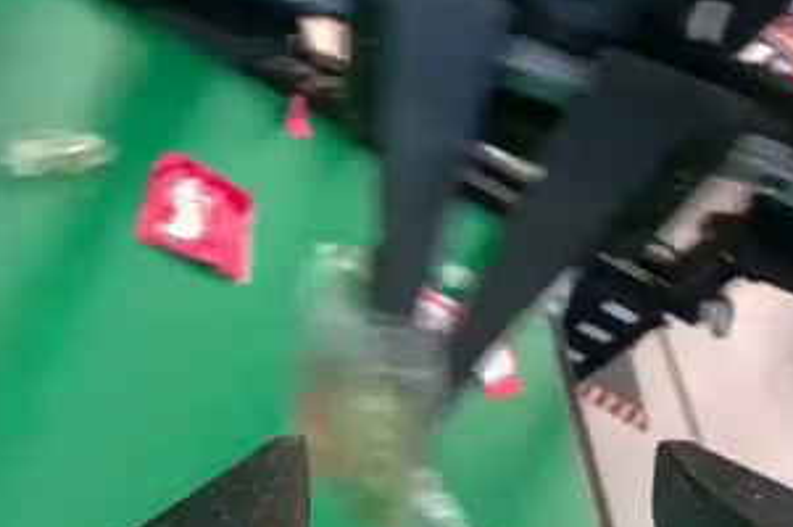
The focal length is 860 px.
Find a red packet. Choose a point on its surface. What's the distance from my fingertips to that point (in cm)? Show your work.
Where the fingertips would meet: at (487, 476), depth ≈ 11.0 cm
Red packet: at (198, 209), depth ≈ 55.5 cm
Ahead = object depth − fingertip depth = 55.5 − 11.0 = 44.5 cm
Right of the fingertips ≈ -14.6 cm
Down from the fingertips ≈ -9.5 cm
Straight-line distance = √(ahead² + right² + down²) = √(44.5² + (-14.6)² + (-9.5)²) = 47.8 cm
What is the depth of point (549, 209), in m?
0.147
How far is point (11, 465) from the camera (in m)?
0.384
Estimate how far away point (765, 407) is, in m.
3.207
